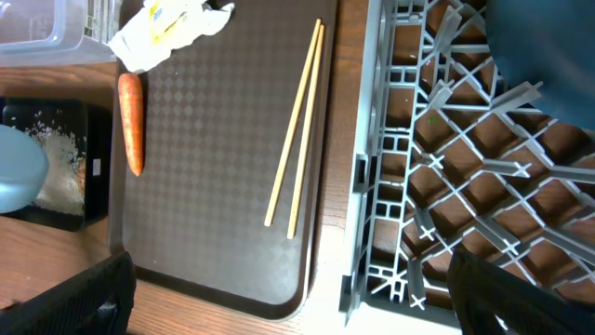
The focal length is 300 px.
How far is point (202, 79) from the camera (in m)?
0.383
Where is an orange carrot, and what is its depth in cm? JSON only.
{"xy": [128, 80], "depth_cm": 39.1}
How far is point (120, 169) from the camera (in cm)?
42.9
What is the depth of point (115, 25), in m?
0.405
